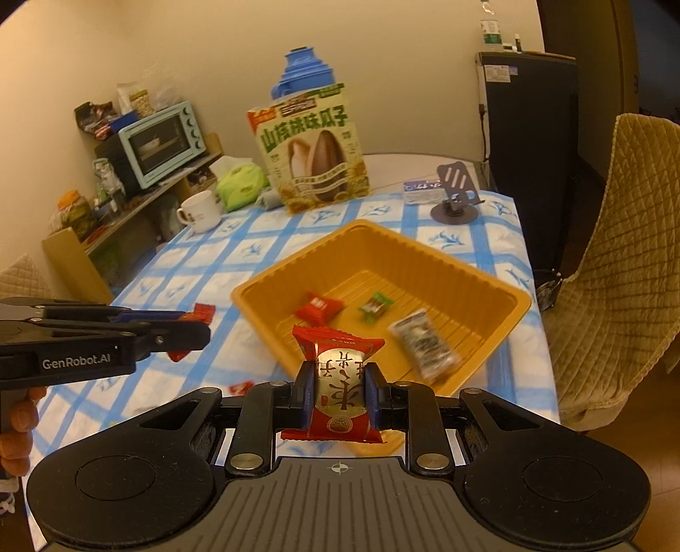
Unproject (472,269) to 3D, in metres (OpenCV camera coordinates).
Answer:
(0.143, -0.026, 0.320)

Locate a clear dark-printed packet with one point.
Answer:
(423, 346)

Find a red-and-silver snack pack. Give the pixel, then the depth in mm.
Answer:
[340, 382], 127 mm

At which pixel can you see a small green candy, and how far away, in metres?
[375,305], 0.387 metres

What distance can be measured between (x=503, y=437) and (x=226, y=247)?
64.5 cm

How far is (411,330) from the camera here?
334 mm

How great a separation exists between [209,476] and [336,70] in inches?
53.27

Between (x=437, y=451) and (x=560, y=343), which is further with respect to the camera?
(x=560, y=343)

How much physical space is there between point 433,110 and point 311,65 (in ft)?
2.18

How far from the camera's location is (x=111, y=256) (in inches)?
48.35

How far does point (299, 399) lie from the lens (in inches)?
3.63

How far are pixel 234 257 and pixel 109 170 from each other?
1013 mm

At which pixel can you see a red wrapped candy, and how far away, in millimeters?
(319,308), 384 millimeters

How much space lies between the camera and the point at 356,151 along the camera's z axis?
604 mm

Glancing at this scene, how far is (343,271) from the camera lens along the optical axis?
0.45 meters

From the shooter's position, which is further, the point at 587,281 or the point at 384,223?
the point at 587,281

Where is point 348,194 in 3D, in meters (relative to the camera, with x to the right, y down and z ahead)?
(0.019, -0.215, 0.664)

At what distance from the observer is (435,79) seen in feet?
3.15

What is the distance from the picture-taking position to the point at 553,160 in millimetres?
742

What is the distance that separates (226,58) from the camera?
1.08 meters

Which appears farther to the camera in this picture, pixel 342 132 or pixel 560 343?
pixel 560 343
